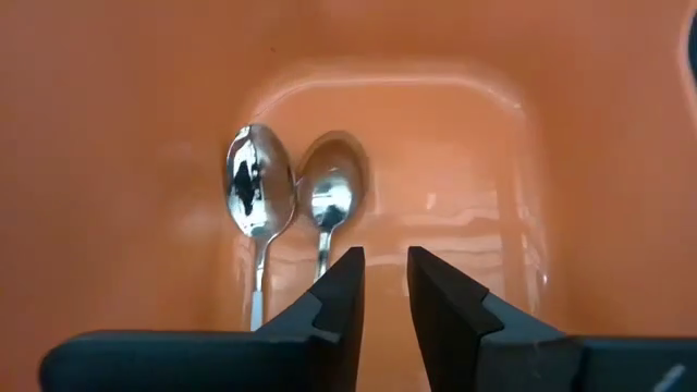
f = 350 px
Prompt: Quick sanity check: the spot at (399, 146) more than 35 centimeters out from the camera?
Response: Nope

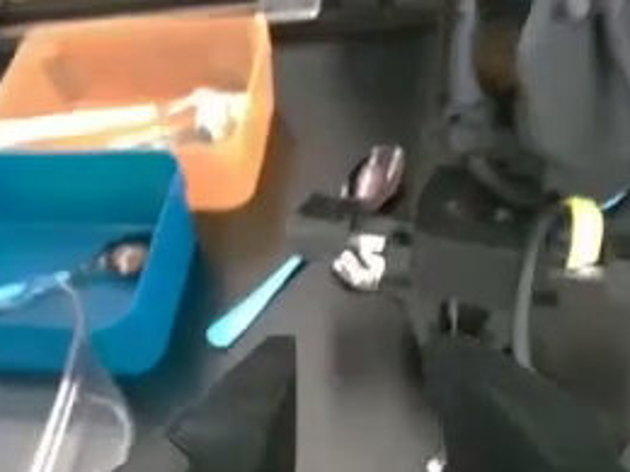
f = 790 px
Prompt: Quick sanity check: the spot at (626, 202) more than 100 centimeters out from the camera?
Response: Nope

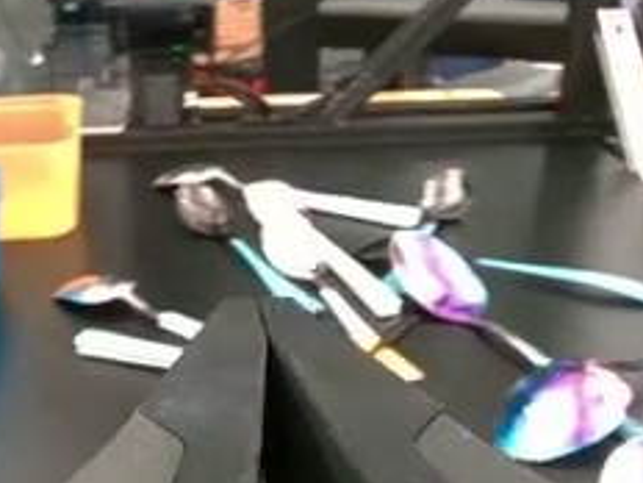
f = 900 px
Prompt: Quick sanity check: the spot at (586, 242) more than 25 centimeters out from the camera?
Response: Yep

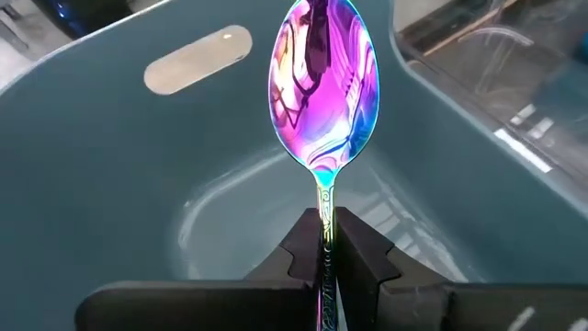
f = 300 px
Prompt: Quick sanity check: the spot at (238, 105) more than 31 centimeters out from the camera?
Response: Nope

